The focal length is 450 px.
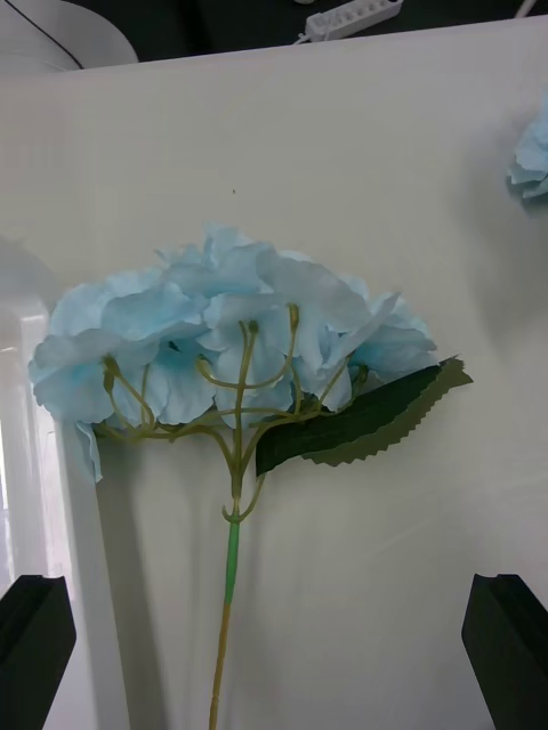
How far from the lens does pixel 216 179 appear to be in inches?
10.20

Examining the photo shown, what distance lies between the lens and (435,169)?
0.897ft

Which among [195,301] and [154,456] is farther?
[154,456]

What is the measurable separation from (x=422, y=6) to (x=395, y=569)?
1749mm

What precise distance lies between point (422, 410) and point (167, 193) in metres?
0.18

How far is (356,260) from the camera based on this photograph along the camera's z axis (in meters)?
0.25

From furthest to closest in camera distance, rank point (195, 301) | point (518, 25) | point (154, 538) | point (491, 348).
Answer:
point (518, 25) → point (491, 348) → point (154, 538) → point (195, 301)

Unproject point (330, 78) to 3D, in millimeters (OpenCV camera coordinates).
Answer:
(38, -187, 288)

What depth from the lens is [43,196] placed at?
0.25 metres

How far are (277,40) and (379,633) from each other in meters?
1.55

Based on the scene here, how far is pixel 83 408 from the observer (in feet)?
0.58

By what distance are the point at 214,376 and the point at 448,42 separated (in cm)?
29.8

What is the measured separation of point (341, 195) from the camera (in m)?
0.26

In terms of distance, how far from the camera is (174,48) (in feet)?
4.13

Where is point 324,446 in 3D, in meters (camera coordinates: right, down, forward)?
(0.023, 0.035, 0.190)

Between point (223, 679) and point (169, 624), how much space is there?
1.26 inches

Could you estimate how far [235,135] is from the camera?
269mm

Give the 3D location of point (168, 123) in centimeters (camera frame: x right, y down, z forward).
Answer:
(-6.2, -14.6, 26.8)

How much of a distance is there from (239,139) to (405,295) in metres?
0.14

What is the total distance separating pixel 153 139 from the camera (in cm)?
26.4

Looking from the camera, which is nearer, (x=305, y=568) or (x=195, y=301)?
(x=195, y=301)

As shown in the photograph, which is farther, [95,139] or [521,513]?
[95,139]

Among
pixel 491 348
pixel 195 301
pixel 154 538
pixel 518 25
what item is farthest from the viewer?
pixel 518 25
